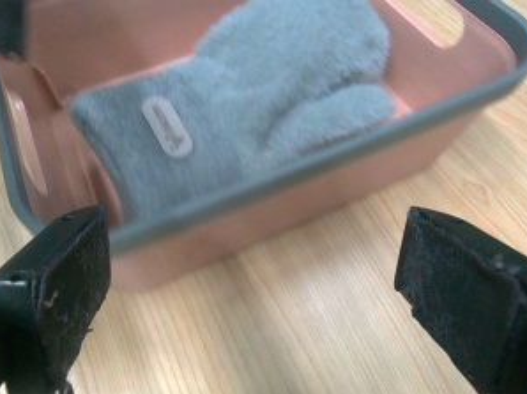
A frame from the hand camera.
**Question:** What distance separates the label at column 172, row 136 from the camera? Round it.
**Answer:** roughly 20 centimeters

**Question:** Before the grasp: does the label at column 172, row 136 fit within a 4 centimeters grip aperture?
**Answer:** yep

